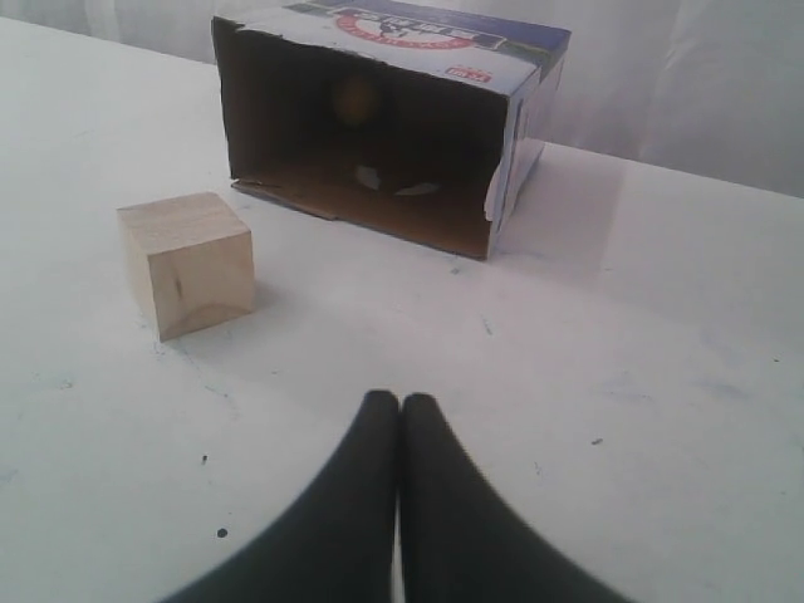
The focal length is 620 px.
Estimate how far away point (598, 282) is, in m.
0.474
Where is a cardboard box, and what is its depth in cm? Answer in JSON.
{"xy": [386, 116], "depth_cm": 65.5}
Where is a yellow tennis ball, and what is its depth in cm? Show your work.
Position in the image: (356, 97)
Endpoints: (333, 101), (380, 101)
Span in the image = 380 - 333 = 47 px
True span ≈ 4.9 cm
Distance from the camera = focal length · true span / span in the image = 620 · 4.9 / 47 = 64.6 cm
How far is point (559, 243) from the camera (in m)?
0.519
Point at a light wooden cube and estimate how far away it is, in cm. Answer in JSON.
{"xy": [189, 245], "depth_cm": 35.4}
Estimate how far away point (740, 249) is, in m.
0.537
